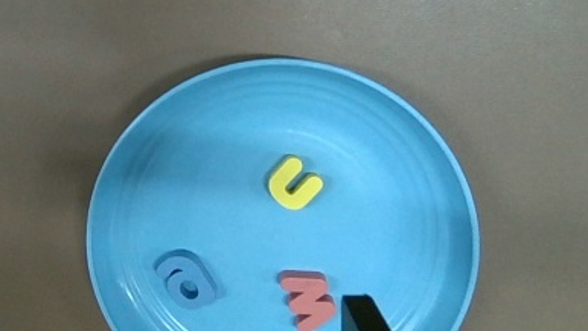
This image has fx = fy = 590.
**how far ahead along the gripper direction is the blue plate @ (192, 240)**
~154 millimetres.

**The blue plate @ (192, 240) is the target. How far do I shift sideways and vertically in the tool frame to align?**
Right by 4 millimetres, down by 40 millimetres.

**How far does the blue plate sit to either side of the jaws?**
Right by 4 millimetres.

